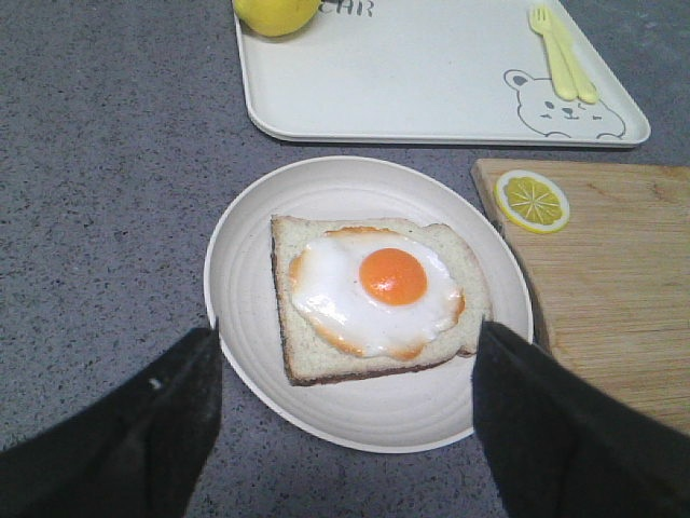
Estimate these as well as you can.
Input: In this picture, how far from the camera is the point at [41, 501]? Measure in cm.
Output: 5.9
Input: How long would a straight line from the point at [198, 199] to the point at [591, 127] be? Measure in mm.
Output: 368
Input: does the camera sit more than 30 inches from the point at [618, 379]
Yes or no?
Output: No.
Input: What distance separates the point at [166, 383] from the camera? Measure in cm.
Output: 8.5
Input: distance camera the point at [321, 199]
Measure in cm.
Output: 36.9
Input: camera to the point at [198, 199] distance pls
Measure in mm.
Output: 355
